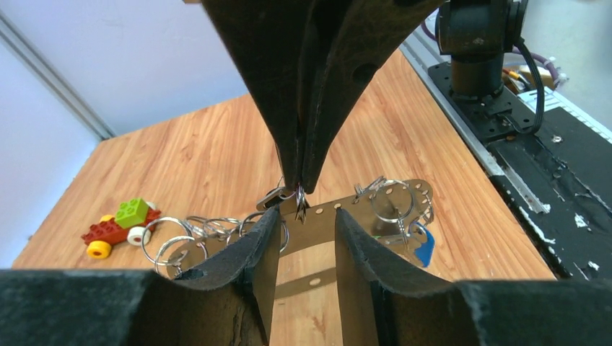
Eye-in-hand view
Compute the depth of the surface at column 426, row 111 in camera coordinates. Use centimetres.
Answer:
It's roughly 45.1 centimetres from the lens.
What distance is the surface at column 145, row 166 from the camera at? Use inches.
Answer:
It's 23.1 inches away.
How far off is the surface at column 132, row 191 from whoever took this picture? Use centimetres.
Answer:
It's about 54.1 centimetres away.
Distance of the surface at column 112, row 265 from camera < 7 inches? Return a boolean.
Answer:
False
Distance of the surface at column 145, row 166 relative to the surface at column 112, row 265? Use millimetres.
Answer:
Estimated: 220 millimetres.
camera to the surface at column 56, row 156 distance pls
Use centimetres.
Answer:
Roughly 64.6 centimetres from the viewpoint.
